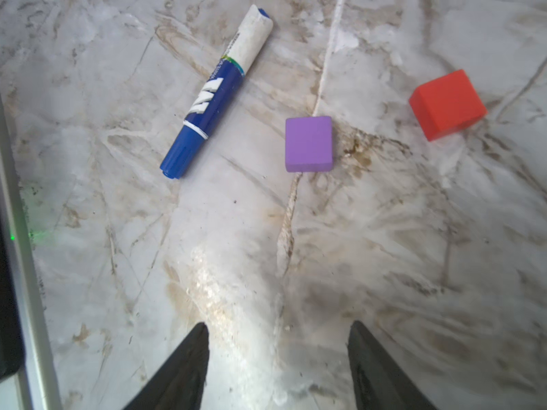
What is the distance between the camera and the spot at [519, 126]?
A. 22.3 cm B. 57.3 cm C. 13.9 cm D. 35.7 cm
C
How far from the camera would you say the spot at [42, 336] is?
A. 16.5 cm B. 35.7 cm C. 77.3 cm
A
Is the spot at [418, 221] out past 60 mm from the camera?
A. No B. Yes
B
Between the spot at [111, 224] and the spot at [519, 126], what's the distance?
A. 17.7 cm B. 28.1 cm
B
